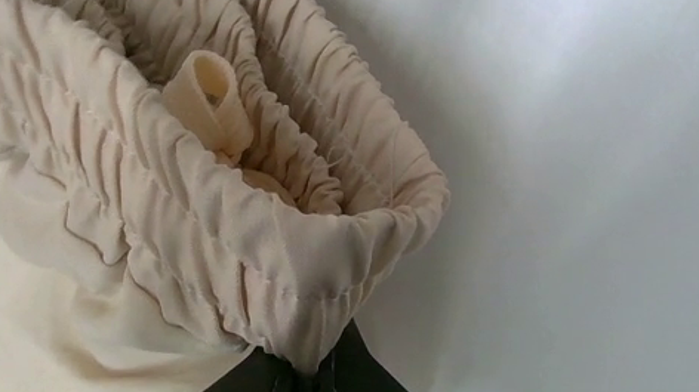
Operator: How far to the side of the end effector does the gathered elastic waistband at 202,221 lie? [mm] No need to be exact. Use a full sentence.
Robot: The side-to-side move that centers the gripper on the gathered elastic waistband at 202,221 is 23 millimeters left.
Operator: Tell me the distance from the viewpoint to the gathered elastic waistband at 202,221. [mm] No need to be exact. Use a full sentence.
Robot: From where the picture was taken, the gathered elastic waistband at 202,221 is about 119 millimeters away.
